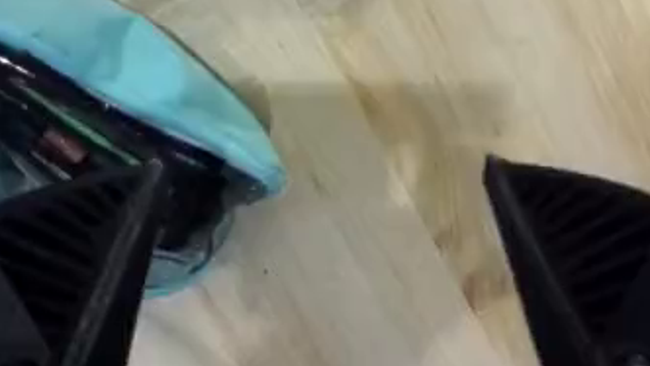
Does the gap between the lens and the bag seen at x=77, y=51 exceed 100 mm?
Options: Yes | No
Yes
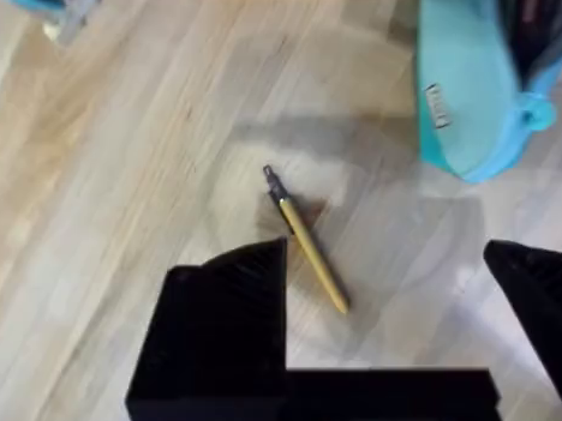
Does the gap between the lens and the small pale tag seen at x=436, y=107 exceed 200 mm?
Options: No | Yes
Yes
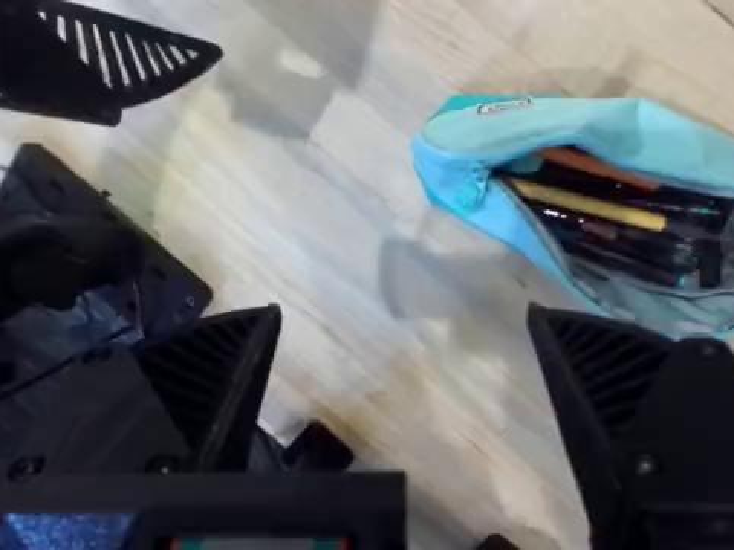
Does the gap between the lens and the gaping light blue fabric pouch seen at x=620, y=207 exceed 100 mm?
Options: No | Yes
Yes
